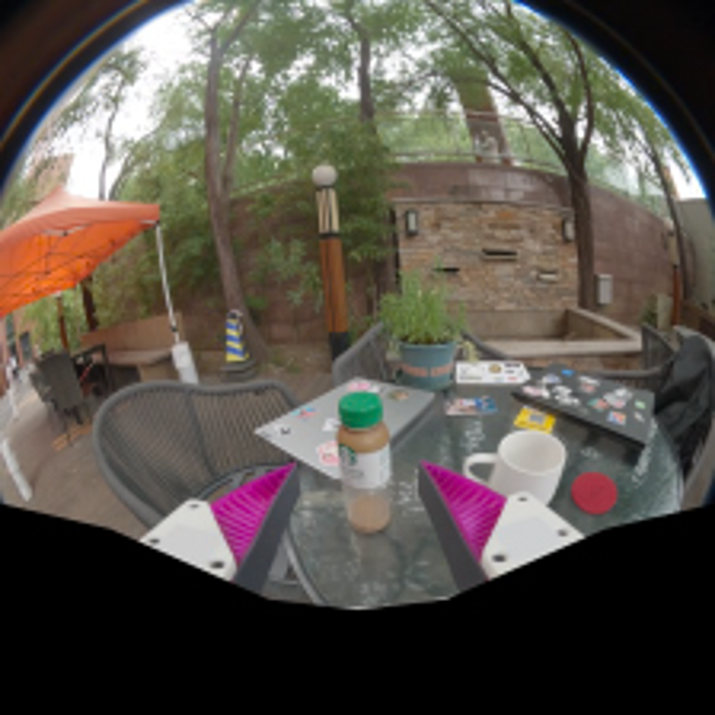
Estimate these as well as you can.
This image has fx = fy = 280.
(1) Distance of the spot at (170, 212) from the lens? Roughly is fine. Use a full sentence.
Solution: The spot at (170, 212) sits 252 centimetres from the camera.
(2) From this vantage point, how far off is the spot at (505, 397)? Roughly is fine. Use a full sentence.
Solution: The distance from the camera to the spot at (505, 397) is 56 centimetres.
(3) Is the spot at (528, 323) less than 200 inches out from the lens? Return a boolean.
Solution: true
